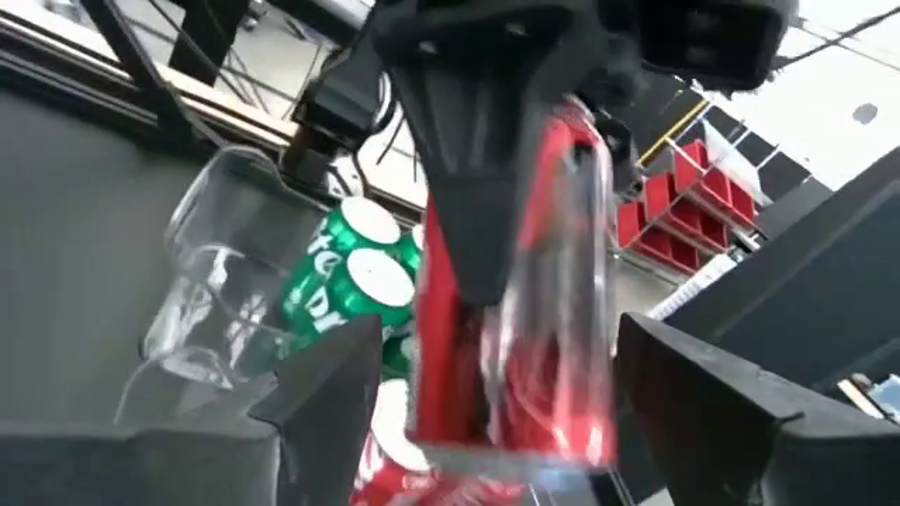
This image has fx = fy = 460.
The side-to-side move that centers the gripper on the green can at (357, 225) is 0.091 metres left.
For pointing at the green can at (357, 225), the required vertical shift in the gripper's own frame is down.
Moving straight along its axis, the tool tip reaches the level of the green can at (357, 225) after 0.252 metres.
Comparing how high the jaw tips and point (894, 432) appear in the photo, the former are higher.
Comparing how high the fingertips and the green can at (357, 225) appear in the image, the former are lower.
